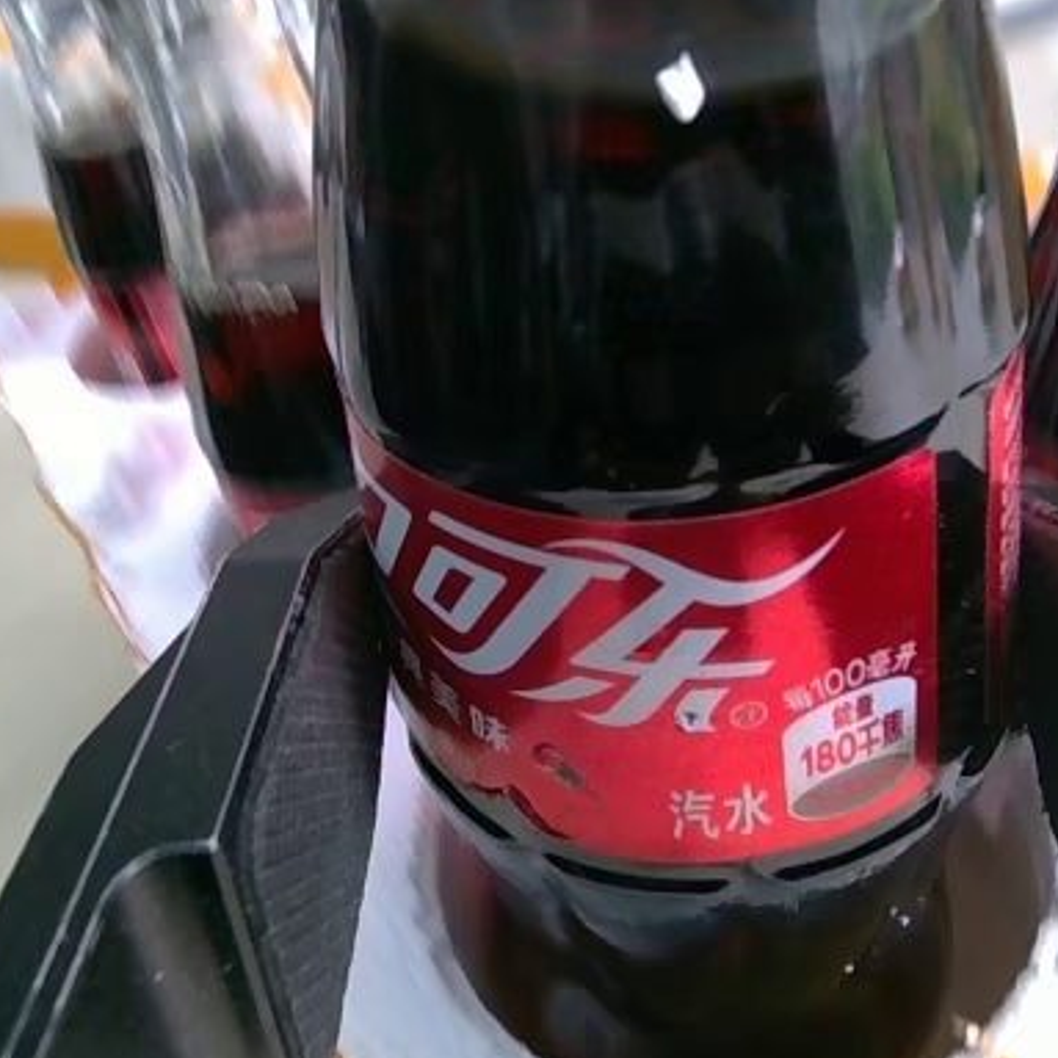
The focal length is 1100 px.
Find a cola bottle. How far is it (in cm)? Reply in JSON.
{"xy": [592, 459], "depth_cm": 6.4}
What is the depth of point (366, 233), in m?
0.070
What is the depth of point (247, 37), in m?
0.135
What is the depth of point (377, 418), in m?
0.073
